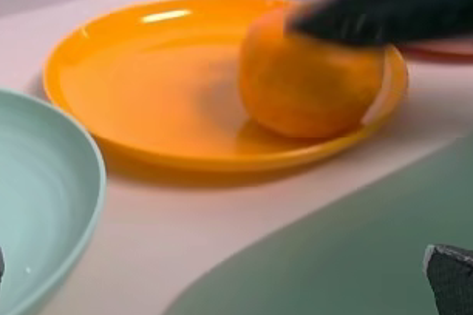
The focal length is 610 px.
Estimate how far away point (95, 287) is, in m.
0.23
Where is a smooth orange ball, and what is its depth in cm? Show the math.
Location: (306, 76)
Endpoints: (241, 47), (373, 111)
Span in pixels = √((373 − 241)² + (111 − 47)²) = 147 px
Real span ≈ 7.1 cm
Depth = focal length × real span ÷ span in pixels = 610 × 7.1 ÷ 147 = 29.5 cm
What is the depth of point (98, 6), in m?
0.47
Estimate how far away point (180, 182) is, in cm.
28.6
